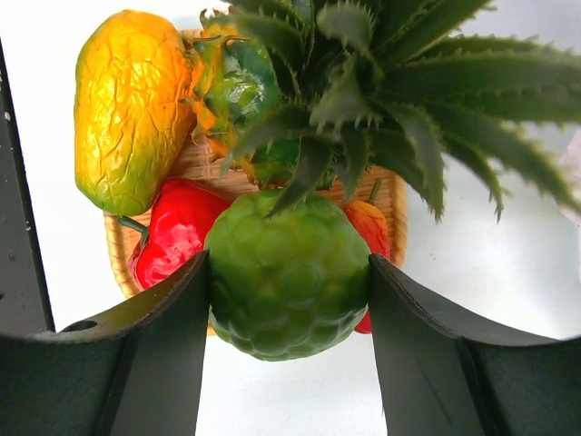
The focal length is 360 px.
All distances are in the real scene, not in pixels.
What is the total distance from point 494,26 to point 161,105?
239mm

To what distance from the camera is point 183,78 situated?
19.5 centimetres

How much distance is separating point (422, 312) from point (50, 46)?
28.9 centimetres

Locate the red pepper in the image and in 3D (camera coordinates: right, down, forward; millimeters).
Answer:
[172,232], at (-64, 7, 186)

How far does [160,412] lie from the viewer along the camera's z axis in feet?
0.283

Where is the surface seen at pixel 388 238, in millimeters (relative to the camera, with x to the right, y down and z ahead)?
(65, 12, 245)

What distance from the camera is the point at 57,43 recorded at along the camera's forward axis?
9.48 inches

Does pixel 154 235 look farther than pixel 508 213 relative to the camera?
No

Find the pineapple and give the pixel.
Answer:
(363, 74)

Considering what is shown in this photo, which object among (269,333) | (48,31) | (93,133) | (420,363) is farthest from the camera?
(48,31)

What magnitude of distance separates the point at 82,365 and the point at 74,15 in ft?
0.891

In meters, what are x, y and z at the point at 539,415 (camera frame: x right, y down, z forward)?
(0.035, 0.027, 0.050)

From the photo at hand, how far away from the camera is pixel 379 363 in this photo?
0.420ft

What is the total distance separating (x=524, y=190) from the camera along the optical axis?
26.8 cm

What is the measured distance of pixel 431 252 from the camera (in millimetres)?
270

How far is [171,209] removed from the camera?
7.48 inches

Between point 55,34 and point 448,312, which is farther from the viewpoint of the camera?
point 55,34

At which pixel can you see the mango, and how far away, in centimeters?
(132,104), 18.2 centimeters

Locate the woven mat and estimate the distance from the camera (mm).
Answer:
(208, 165), 239 mm

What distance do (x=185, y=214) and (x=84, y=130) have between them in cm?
6.9

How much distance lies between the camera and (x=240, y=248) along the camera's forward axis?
13.0 cm
